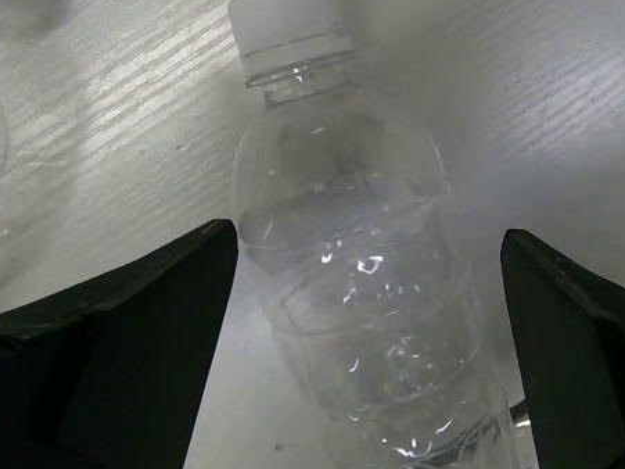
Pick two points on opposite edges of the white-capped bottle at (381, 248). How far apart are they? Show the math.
Actual span: about 7.8 cm
Opposite edges: (250, 284), (456, 229)
Span in the image = sqrt((456 - 250)^2 + (284 - 229)^2) = 213 px
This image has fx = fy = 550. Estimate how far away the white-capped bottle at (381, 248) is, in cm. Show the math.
Depth = focal length * actual span / span in the image = 550 * 7.8 / 213 = 20.1 cm
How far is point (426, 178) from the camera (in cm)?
19.1
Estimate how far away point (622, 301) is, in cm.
9.1
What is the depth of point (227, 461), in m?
0.217
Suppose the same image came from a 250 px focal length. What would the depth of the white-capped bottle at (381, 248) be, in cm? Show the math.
Depth = focal length * actual span / span in the image = 250 * 7.8 / 213 = 9.2 cm
